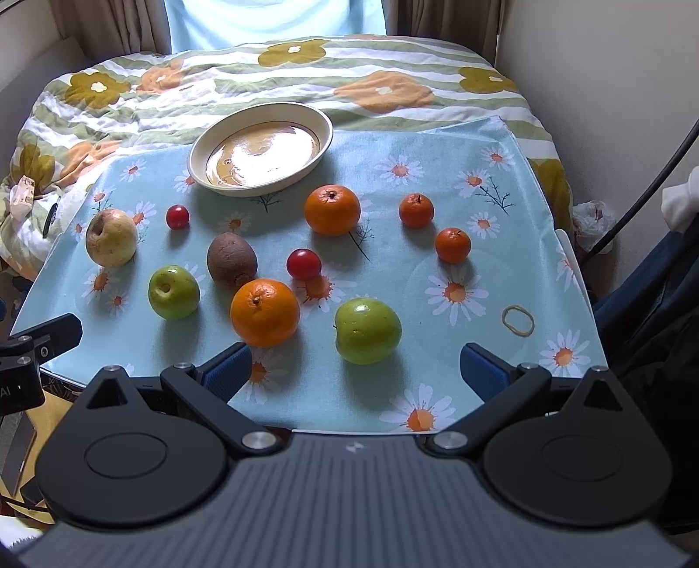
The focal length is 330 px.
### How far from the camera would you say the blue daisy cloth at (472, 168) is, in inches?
I'd say 15.9 in.

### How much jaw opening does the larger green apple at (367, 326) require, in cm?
Maybe 5.1 cm.

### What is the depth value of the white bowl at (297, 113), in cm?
Roughly 44.1 cm.

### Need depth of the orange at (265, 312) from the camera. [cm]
Its depth is about 25.1 cm.

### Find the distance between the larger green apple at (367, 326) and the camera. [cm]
Maybe 24.1 cm.

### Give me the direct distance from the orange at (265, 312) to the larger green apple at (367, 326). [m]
Just about 0.081 m.

